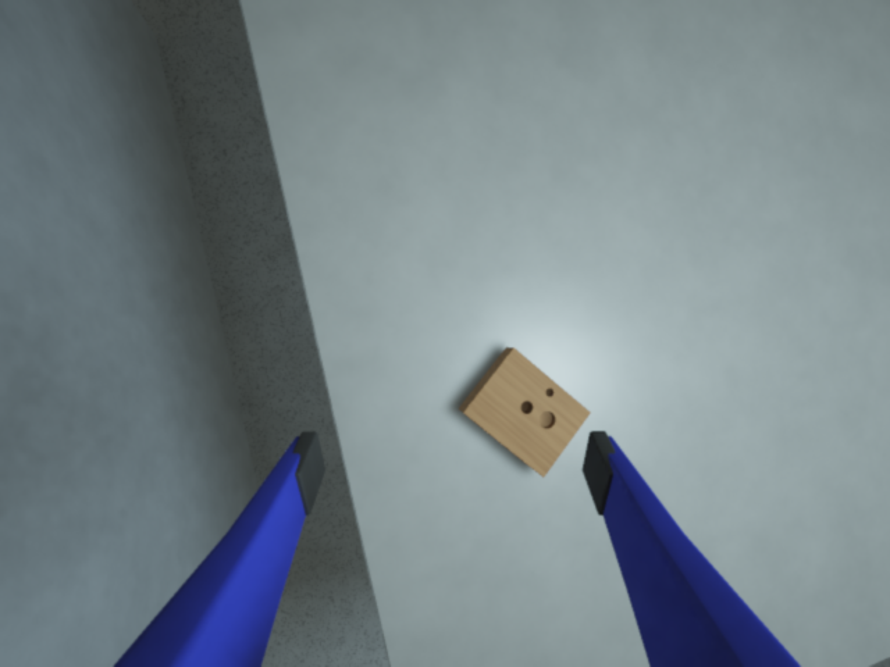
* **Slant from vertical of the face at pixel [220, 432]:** 0 deg
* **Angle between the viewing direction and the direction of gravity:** 10 deg
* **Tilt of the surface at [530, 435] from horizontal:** 0 deg
